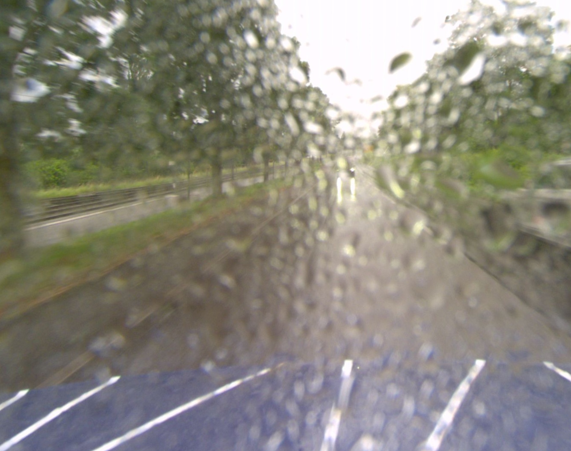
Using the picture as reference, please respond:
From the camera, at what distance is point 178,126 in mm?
14670

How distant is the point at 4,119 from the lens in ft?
22.1

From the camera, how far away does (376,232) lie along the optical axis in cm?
890

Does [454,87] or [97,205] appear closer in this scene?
[97,205]

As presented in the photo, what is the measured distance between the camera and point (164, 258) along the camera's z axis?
727cm

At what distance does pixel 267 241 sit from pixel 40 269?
3859mm

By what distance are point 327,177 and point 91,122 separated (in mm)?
28816

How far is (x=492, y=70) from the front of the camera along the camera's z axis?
110 feet

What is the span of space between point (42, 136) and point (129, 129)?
1783 millimetres

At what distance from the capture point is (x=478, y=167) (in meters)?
18.2

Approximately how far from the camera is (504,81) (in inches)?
1364

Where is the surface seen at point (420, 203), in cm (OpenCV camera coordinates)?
(513, -79, 1409)

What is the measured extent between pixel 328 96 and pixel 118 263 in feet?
194

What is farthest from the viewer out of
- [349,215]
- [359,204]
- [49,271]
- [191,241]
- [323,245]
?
[359,204]

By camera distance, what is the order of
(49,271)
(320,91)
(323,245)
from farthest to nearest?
(320,91), (323,245), (49,271)

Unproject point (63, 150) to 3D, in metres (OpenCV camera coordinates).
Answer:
(-4.70, -1.69, 9.24)

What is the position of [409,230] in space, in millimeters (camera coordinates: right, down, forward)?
(2981, 131, 9010)

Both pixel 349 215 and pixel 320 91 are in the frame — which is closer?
pixel 349 215

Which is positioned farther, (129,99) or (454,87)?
(454,87)

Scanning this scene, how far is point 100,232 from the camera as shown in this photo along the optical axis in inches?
726

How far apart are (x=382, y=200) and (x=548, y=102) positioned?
1424cm

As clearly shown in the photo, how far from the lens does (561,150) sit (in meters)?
20.7

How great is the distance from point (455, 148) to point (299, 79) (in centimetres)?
2991
